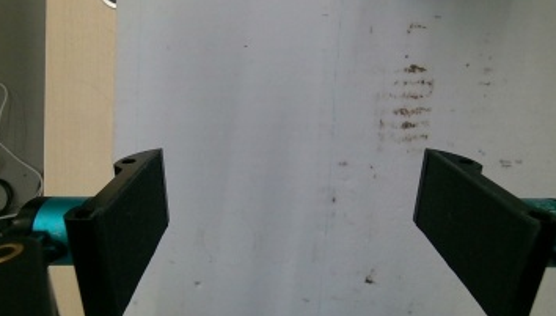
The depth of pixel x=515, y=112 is 27.3 cm.
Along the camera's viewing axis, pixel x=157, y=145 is 31.1 cm out.
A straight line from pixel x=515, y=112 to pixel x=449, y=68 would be 6.1 cm long.
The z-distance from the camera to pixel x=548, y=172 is 27.3 cm.
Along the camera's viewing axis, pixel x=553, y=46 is 26.7 cm out.
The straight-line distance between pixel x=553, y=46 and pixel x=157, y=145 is 33.1 cm.
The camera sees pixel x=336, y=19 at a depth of 28.5 cm.
